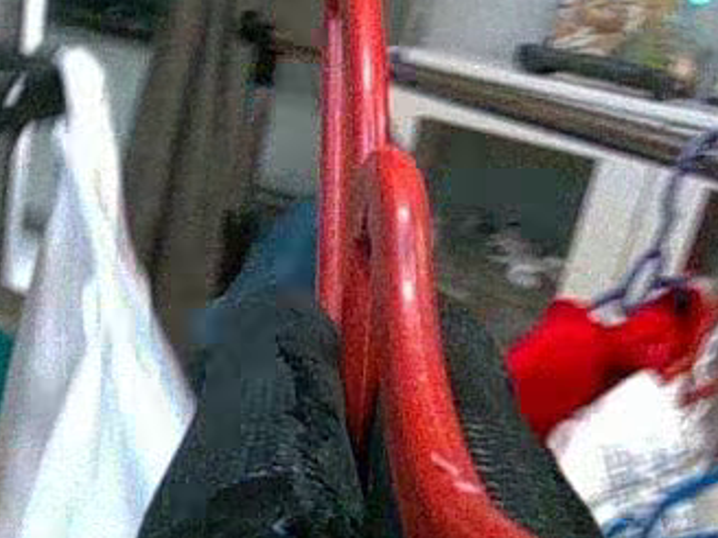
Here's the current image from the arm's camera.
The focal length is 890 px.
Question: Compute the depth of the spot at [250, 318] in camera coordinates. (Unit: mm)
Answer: 80 mm

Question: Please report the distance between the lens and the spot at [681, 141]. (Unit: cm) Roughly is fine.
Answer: 49 cm

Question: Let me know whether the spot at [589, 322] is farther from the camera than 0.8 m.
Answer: No

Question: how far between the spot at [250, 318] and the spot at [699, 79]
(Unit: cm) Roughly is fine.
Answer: 123 cm

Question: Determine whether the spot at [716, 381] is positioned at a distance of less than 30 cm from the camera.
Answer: No

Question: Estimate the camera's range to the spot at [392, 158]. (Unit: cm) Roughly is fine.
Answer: 7 cm

